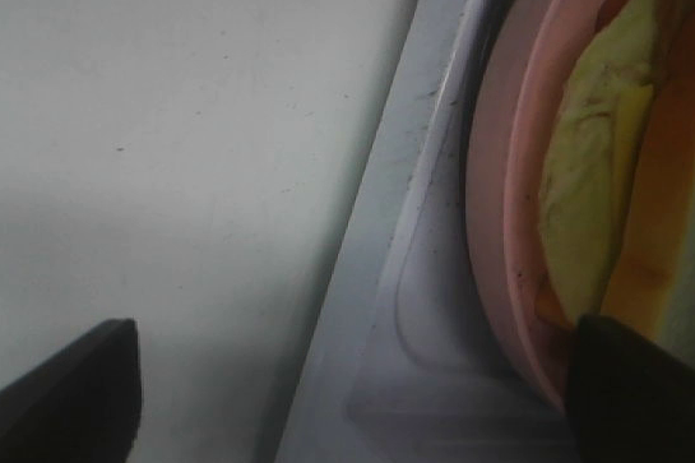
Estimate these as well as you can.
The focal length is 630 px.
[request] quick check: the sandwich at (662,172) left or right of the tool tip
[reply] Right
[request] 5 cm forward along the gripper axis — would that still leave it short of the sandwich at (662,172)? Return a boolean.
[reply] True
